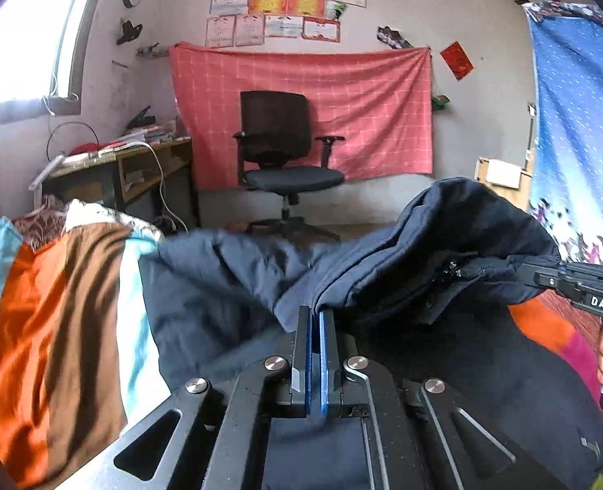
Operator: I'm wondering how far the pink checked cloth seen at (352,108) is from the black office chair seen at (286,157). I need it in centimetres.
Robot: About 60.9 centimetres
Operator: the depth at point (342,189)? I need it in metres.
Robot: About 1.835 metres
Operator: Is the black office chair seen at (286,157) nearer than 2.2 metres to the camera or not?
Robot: Yes
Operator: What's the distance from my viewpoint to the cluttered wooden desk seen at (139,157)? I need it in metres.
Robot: About 0.677 metres
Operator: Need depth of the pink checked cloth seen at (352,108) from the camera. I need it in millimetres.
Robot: About 1552 millimetres
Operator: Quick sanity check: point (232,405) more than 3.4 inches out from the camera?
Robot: No
